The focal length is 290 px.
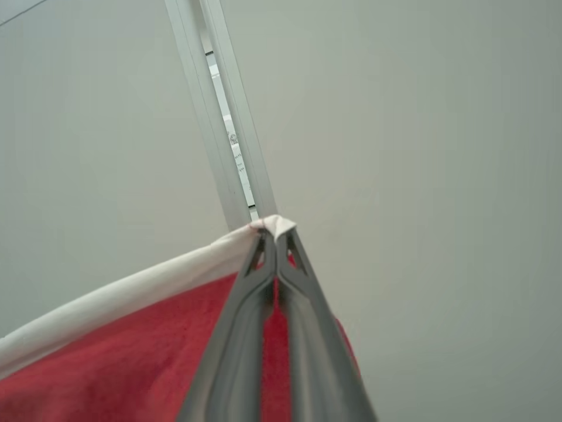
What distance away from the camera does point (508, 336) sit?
1.366 ft

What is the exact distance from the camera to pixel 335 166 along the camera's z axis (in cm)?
42.4

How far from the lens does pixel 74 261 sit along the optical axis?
482 mm

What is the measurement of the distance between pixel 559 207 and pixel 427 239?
0.584 ft

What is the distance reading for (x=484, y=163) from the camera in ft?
1.317

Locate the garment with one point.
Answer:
[127, 352]

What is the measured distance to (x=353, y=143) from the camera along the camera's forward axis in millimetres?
418

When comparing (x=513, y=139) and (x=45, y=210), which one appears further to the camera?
(x=45, y=210)

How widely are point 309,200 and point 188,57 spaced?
10.84 inches

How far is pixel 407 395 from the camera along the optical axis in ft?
1.436

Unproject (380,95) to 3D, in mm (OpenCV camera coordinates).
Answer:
(138, -158, 403)

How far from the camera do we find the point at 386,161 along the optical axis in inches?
16.36

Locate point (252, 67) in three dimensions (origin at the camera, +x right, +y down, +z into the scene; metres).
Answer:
(-0.041, -0.208, 0.416)

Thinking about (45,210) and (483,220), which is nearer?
(483,220)

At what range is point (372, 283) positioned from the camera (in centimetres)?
43.5

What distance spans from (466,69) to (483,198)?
0.175m

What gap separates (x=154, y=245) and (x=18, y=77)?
1.211 ft
